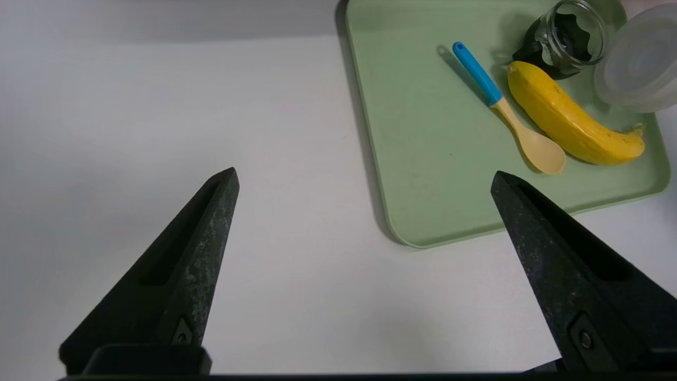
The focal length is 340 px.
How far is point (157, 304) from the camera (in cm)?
7.0
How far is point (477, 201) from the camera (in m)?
0.349
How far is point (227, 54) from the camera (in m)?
0.312
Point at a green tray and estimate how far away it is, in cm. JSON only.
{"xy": [442, 142], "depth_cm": 35.0}
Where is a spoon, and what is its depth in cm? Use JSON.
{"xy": [543, 152], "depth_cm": 37.1}
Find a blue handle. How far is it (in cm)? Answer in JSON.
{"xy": [464, 56], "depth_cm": 34.9}
